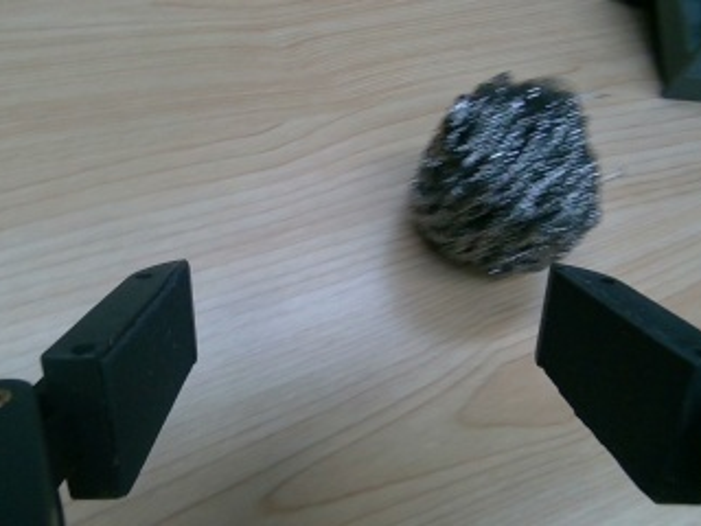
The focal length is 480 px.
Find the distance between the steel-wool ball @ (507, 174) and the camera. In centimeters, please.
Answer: roughly 14.1 cm
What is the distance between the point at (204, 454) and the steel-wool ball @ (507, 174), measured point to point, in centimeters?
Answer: roughly 11.7 cm
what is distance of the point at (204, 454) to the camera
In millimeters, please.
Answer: roughly 128 mm
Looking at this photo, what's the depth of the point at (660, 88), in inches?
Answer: roughly 9.7 in
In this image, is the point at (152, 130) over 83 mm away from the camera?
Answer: yep
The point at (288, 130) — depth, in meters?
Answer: roughly 0.193 m
